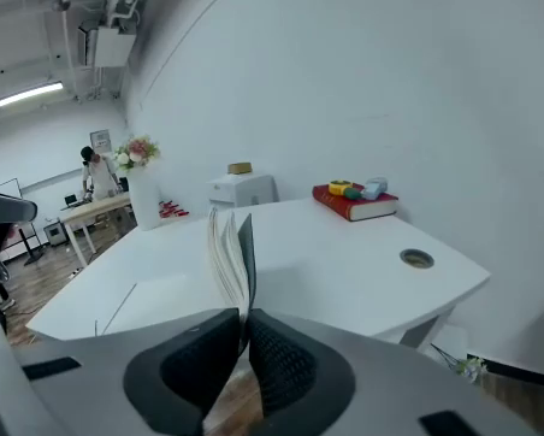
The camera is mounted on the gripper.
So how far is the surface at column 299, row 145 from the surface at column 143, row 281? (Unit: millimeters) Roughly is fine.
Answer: 877
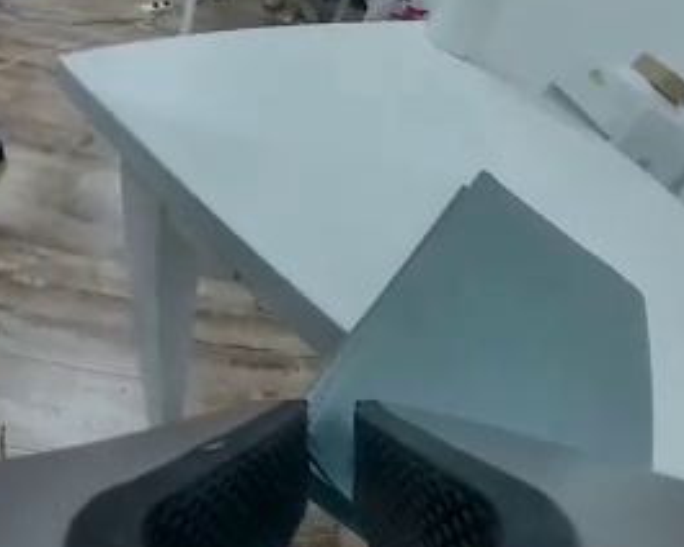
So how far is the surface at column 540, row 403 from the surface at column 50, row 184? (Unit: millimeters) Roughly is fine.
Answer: 1366
